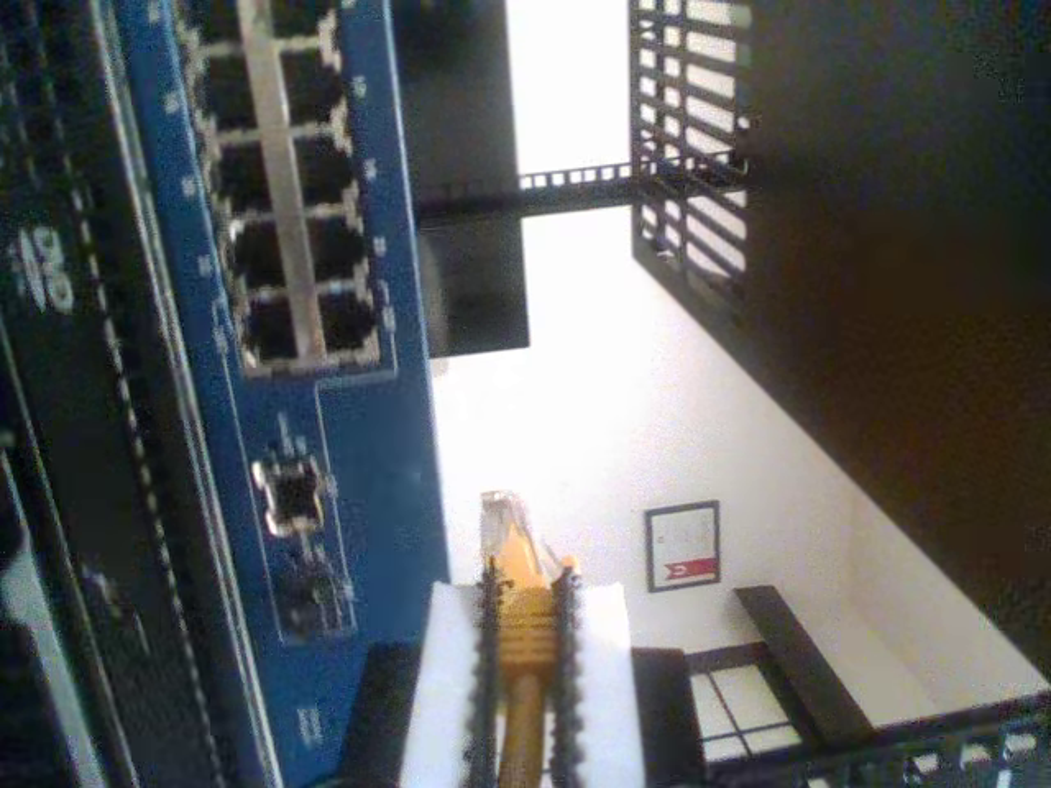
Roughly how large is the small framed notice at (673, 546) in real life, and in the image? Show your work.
Real size ≈ 29.3 cm
Opposite edges: (648, 548), (718, 544)
Size in pixels = √((718 − 648)² + (548 − 544)²) = 70 px
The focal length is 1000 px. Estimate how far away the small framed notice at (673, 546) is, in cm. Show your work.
Depth = focal length × real size / size in pixels = 1000 × 29.3 / 70 = 418.6 cm
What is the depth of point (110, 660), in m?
0.192
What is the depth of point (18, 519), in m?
0.176
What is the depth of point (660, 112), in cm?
54.7
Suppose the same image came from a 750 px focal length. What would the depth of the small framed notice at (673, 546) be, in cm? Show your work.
Depth = focal length × real size / size in pixels = 750 × 29.3 / 70 = 313.9 cm
